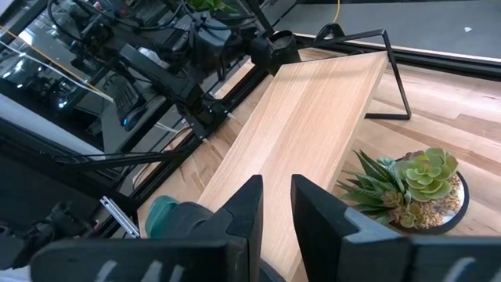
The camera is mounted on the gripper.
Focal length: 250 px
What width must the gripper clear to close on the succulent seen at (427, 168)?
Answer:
approximately 6 cm
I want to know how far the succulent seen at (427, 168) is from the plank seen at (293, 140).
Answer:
approximately 17 cm
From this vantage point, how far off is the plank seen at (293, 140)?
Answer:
approximately 36 cm
